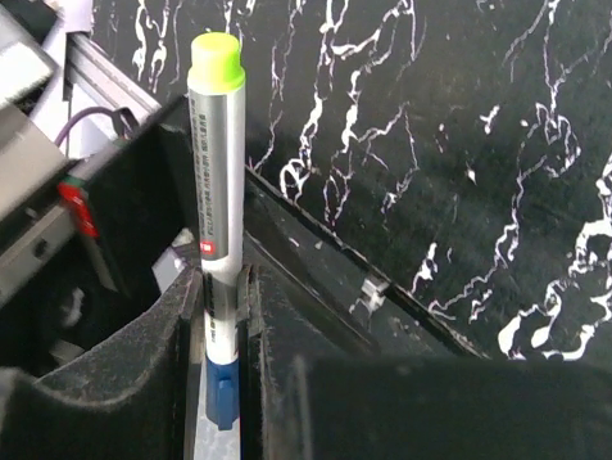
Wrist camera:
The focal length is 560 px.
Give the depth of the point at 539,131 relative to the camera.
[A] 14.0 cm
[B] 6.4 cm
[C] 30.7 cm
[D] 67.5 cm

C

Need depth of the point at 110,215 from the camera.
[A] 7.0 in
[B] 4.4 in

A

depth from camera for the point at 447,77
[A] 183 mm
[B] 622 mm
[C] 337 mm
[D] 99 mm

C

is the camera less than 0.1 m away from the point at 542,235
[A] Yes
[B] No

B

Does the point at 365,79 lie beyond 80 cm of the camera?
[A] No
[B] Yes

A

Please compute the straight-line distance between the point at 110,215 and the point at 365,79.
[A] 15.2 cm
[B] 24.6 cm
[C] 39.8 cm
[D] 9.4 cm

B

